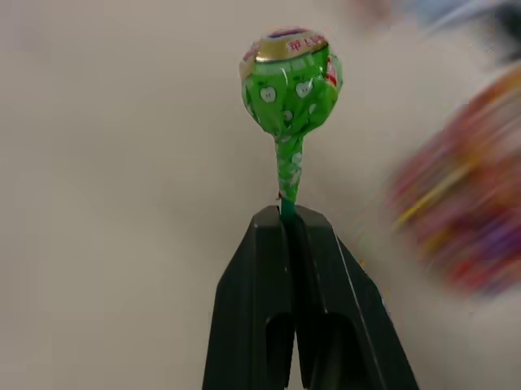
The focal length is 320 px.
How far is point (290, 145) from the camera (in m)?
0.086
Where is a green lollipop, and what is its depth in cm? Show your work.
Location: (291, 81)
Endpoints: (261, 127), (338, 96)
Span in the image = sqrt((338 - 261)^2 + (127 - 96)^2) = 83 px
Actual span ≈ 2.2 cm
Distance from the camera = focal length * actual span / span in the image = 320 * 2.2 / 83 = 8.5 cm
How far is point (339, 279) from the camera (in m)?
0.064
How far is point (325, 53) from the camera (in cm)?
8.3
